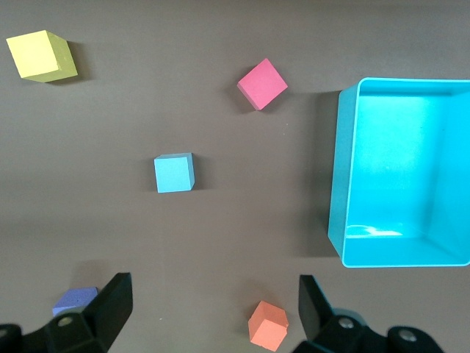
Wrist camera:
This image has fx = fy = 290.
> Considering only the image's vertical axis, to reach the blue block at (173, 168), which way does the pink cube at (261, 84) need to move?
down
> Which way across the photo must the blue block at (173, 168) be dragged so that it reaches the pink cube at (261, 84)? Answer right or left.
right
